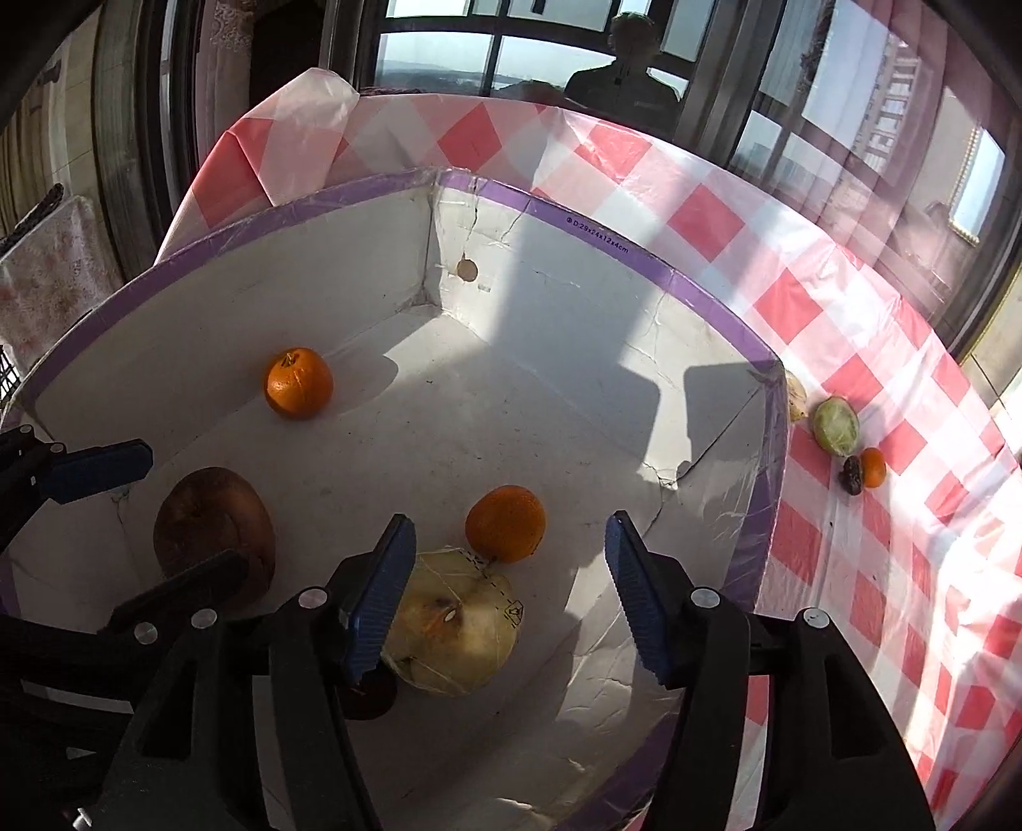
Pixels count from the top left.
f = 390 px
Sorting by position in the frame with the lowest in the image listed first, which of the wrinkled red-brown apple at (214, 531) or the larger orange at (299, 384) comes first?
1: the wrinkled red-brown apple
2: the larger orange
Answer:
1
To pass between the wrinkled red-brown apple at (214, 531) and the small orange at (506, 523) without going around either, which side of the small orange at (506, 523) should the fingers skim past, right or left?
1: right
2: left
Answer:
2
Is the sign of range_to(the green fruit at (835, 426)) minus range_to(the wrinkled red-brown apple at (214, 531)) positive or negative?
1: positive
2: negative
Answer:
1
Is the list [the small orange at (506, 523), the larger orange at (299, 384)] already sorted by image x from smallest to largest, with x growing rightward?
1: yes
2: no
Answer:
2
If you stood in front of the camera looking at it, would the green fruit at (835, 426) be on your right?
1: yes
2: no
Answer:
2
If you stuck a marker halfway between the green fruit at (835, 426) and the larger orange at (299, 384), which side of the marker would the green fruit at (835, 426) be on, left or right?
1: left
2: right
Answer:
2
